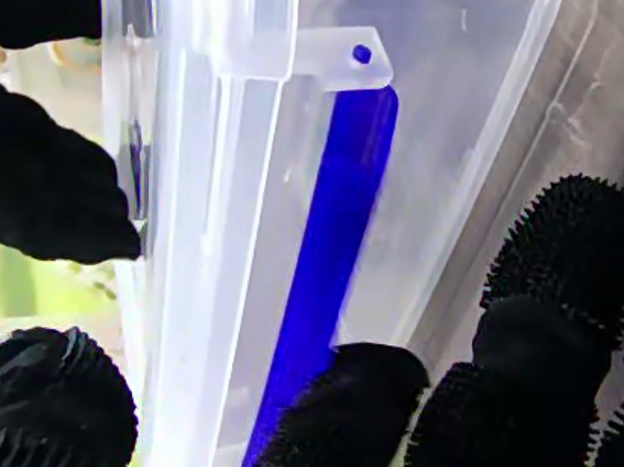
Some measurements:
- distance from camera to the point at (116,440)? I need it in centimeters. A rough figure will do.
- Around 10 cm.
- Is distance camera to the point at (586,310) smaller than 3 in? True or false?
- false
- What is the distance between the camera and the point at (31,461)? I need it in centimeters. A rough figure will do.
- Estimated at 9 cm.
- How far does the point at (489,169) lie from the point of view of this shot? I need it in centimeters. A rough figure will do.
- Estimated at 19 cm.
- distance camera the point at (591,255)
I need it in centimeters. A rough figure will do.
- About 12 cm from the camera.
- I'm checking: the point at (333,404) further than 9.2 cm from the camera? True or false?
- true
